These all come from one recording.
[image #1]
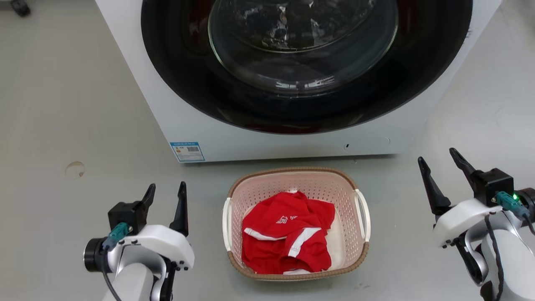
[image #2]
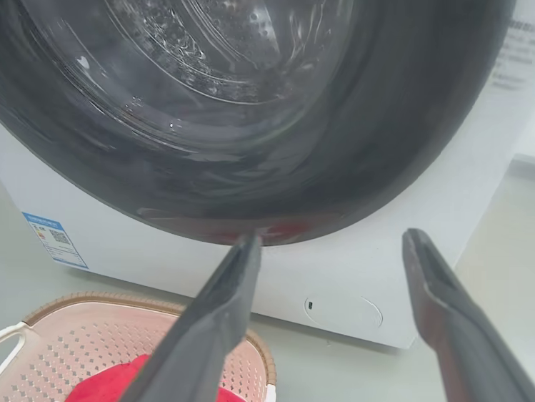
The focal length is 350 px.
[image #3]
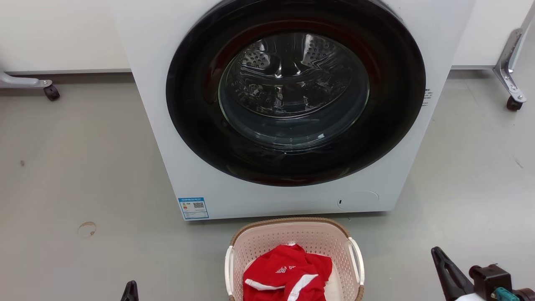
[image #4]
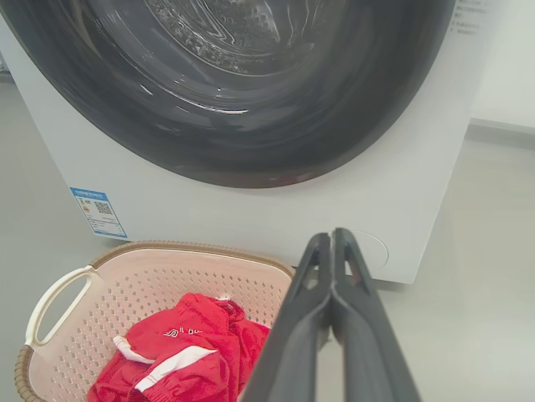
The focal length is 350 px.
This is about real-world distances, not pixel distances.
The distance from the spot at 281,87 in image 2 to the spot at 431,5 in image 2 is 15.7 centimeters.
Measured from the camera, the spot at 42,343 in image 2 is 44.0 centimeters away.
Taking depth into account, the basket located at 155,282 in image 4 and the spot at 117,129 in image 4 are 23.0 centimeters apart.
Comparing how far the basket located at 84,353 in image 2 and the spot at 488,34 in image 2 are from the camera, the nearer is the spot at 488,34 in image 2.
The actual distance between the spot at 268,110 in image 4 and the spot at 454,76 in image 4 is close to 21.7 centimeters.
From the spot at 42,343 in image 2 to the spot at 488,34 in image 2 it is 52.3 centimeters.
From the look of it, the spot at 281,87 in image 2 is 31.4 centimeters from the camera.
